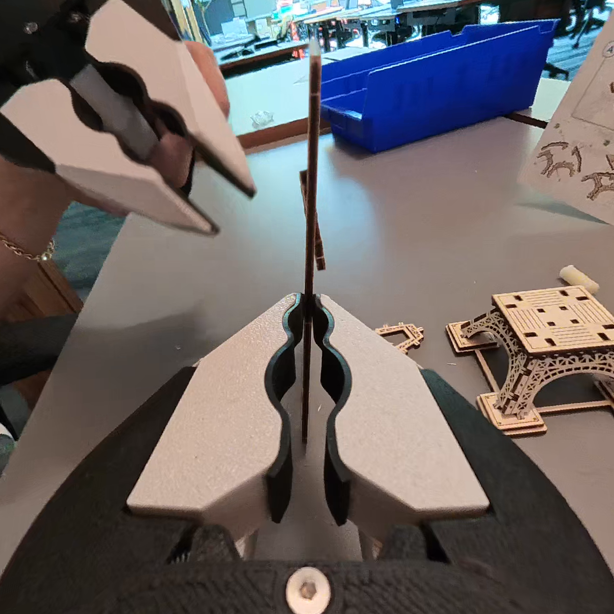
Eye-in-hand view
- Tell me if the spot at 368,96 is beyond 800 millimeters from the camera. (Y/N)
- N.
- does the spot at 432,532 sit further than 130 millimeters away from the lens
(Y/N)
- N.
- The spot at 282,62 — depth? (in mm)
- 2761 millimeters or so.
